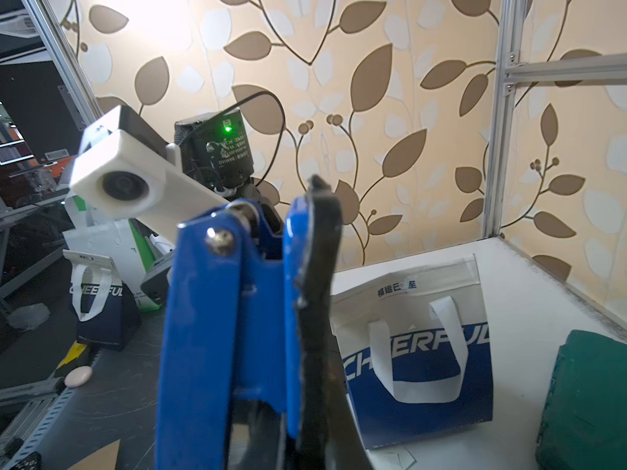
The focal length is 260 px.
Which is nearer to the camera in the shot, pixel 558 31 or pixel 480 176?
pixel 558 31

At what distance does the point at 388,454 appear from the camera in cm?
41.7

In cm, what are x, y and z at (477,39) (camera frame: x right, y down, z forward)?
(39.0, -43.6, 64.1)

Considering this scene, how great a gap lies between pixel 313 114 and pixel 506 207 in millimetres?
602

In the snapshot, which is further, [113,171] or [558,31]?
[558,31]

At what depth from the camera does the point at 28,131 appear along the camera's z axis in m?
0.684

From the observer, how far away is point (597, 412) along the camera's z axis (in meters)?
0.369

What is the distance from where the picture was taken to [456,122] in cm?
72.3

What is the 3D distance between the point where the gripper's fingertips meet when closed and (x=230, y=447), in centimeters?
3.0

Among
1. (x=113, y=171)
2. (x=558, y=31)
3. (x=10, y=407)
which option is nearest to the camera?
(x=113, y=171)

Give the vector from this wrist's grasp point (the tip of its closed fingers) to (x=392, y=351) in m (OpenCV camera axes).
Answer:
(0.108, 0.094, 0.262)

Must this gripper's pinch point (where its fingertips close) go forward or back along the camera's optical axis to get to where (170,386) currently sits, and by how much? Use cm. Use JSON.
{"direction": "back", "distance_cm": 2.7}

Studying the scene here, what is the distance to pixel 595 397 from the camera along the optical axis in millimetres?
384

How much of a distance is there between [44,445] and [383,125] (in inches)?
40.49

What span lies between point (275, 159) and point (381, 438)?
60.6 centimetres

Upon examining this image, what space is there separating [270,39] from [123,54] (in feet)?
1.121

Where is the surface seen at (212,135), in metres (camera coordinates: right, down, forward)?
(-0.095, -0.087, 0.239)

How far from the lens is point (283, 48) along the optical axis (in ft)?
1.980

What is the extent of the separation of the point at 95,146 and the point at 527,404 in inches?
24.53

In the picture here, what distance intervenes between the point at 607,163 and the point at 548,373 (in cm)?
37.1

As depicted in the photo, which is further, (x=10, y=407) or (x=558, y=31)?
(x=10, y=407)

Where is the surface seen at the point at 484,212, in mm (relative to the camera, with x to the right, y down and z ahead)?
(525, -67, 844)

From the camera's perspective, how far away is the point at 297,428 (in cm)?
6.2

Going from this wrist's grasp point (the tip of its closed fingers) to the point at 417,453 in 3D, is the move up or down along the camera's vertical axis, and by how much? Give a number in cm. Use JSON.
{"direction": "down", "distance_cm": 25.9}

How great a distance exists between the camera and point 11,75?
0.627 m

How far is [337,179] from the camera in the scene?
0.760 m

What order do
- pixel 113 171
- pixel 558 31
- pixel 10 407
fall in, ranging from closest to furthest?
pixel 113 171, pixel 558 31, pixel 10 407
